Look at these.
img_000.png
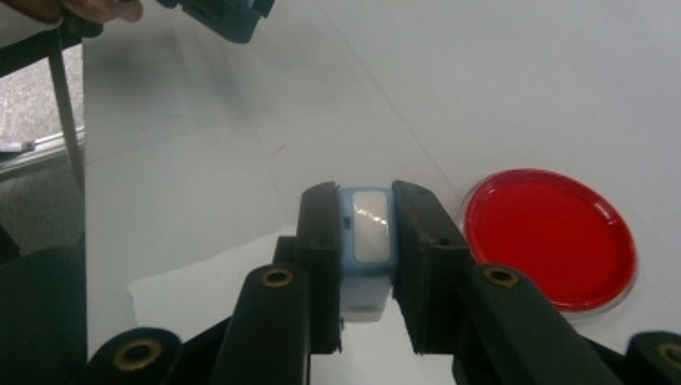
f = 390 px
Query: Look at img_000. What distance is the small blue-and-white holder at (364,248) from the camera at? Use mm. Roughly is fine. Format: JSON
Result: {"estimate_mm": 91}
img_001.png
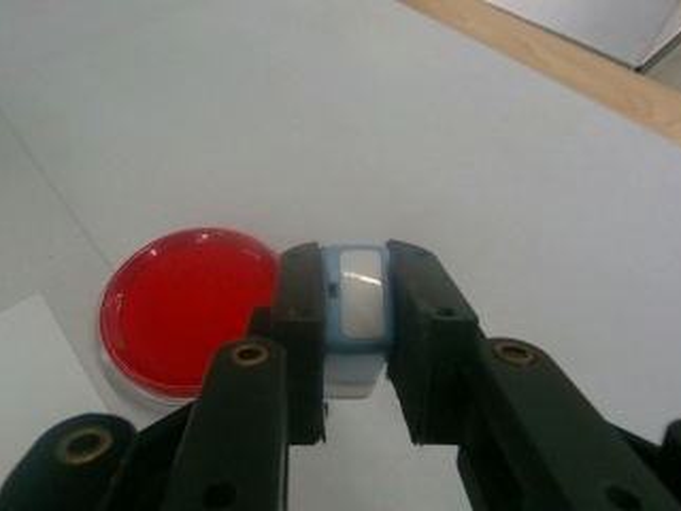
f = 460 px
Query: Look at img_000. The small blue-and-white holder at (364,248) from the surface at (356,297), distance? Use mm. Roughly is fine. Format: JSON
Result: {"estimate_mm": 15}
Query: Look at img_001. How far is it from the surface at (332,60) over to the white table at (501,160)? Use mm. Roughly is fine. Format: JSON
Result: {"estimate_mm": 135}
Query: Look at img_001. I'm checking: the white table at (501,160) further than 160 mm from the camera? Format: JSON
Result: {"estimate": true}
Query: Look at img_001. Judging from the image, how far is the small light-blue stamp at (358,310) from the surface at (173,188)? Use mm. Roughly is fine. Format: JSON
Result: {"estimate_mm": 175}
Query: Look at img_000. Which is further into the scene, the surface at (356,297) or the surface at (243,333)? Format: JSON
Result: {"estimate": "surface at (356,297)"}
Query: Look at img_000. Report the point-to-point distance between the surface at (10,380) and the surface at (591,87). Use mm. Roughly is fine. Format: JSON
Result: {"estimate_mm": 417}
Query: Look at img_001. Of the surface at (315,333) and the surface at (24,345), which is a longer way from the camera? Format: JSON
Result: {"estimate": "surface at (24,345)"}
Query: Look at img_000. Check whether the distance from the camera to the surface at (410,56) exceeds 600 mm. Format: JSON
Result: {"estimate": false}
